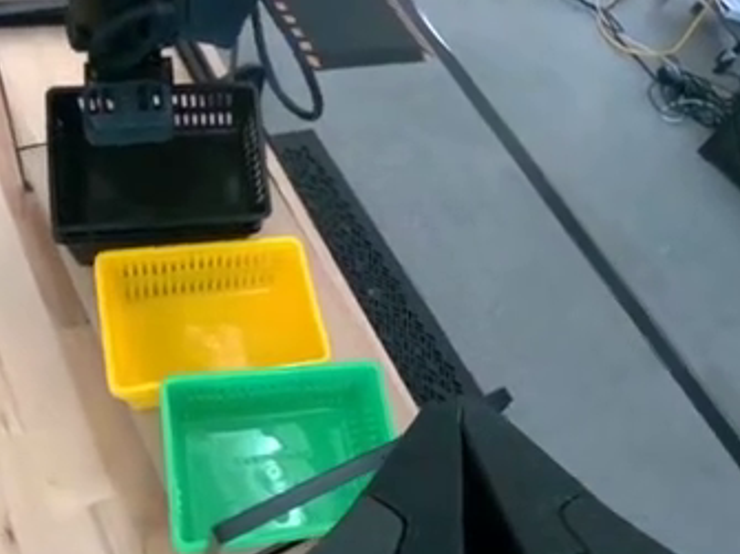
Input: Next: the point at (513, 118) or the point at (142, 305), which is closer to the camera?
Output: Should be the point at (142, 305).
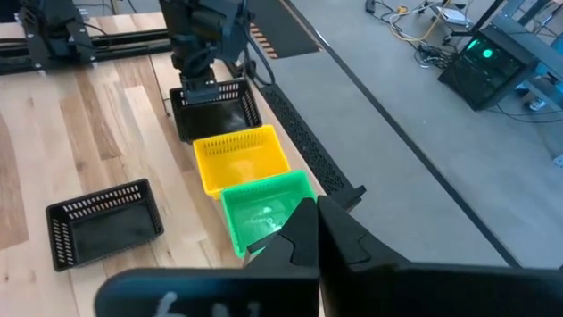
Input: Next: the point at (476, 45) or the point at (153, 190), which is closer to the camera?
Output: Should be the point at (153, 190).
